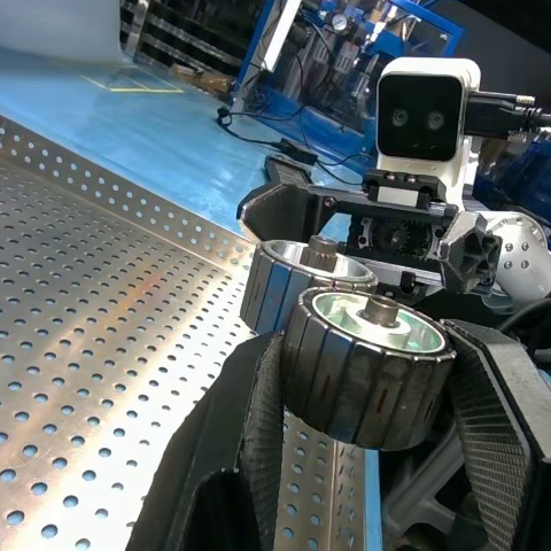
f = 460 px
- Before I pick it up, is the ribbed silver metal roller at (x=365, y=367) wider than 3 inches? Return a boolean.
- false
